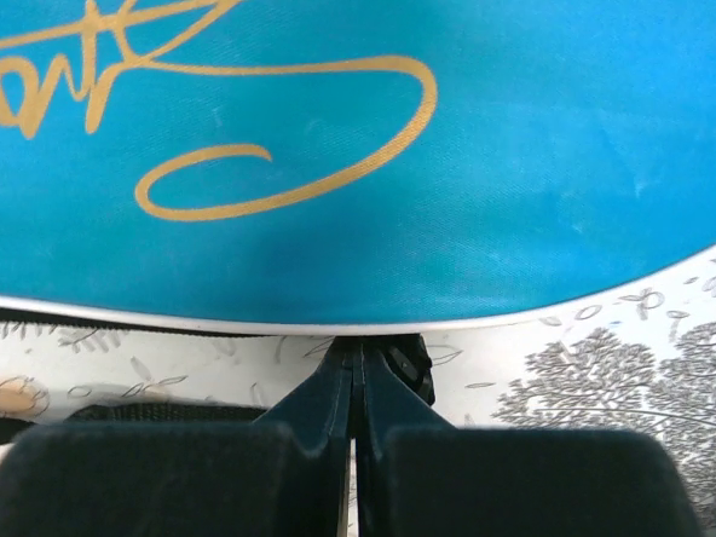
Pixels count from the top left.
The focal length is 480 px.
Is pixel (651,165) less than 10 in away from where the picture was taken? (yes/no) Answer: yes
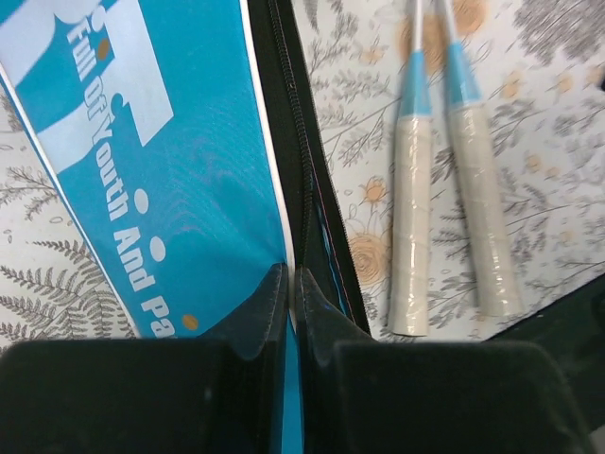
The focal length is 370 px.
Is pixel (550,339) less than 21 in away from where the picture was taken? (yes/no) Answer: yes
